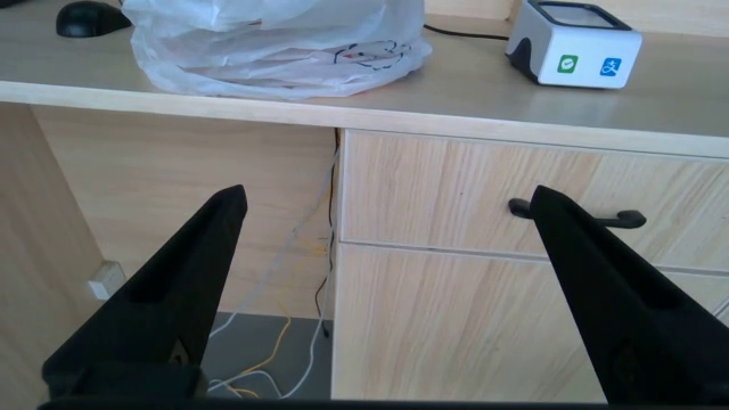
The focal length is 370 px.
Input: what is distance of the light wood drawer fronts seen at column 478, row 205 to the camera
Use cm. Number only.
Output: 36.8
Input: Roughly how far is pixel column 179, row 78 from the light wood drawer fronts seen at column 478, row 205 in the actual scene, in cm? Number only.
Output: 29.9
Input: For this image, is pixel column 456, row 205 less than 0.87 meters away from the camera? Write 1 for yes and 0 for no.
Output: 1
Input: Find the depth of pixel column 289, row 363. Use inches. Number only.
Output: 42.5
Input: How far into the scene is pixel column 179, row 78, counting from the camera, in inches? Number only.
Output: 12.0
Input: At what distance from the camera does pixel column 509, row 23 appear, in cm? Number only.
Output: 67.4
